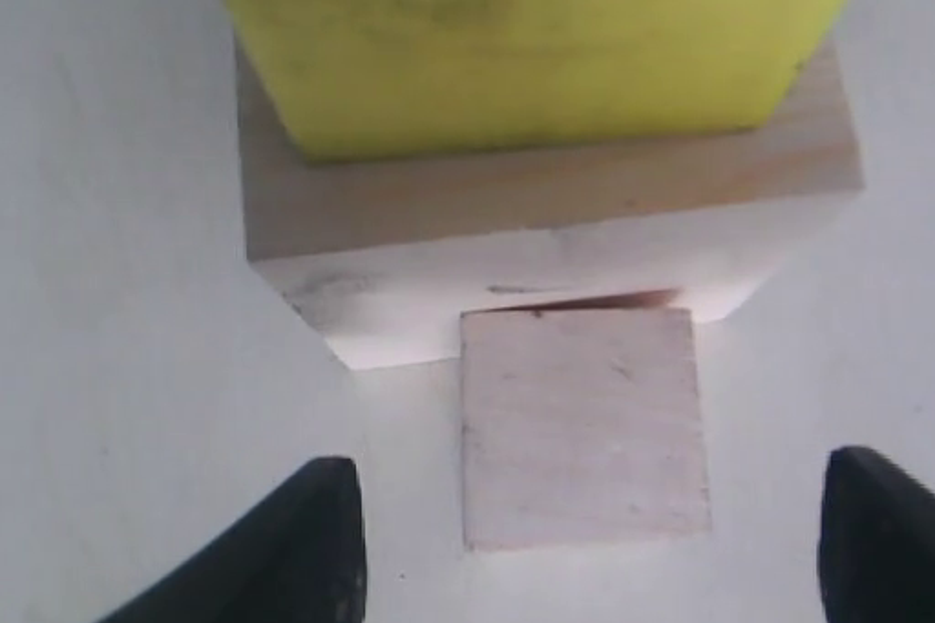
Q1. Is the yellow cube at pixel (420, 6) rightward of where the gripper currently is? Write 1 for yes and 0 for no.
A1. 0

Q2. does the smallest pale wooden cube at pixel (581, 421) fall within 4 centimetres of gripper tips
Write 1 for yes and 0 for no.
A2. 1

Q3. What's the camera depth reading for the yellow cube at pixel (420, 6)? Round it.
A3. Estimated at 8 centimetres.

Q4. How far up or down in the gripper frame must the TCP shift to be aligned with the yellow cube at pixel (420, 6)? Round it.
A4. Offset is 7 centimetres up.

